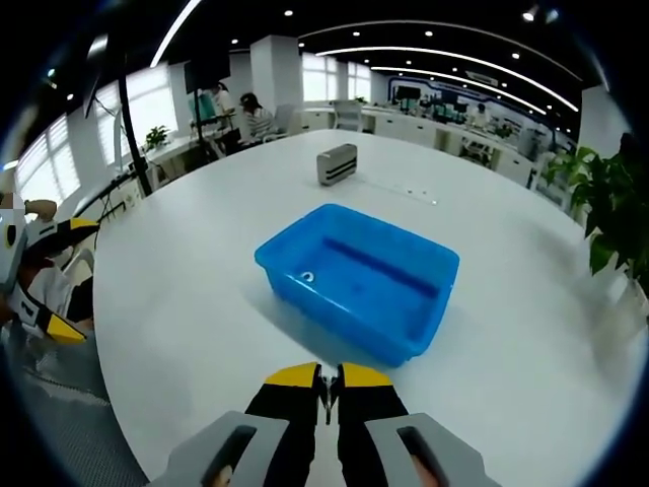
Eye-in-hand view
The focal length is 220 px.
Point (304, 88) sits 4100 millimeters from the camera.
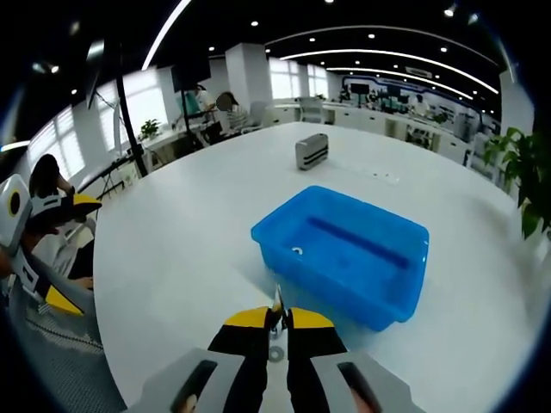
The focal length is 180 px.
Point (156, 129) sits 2188 millimeters from the camera.
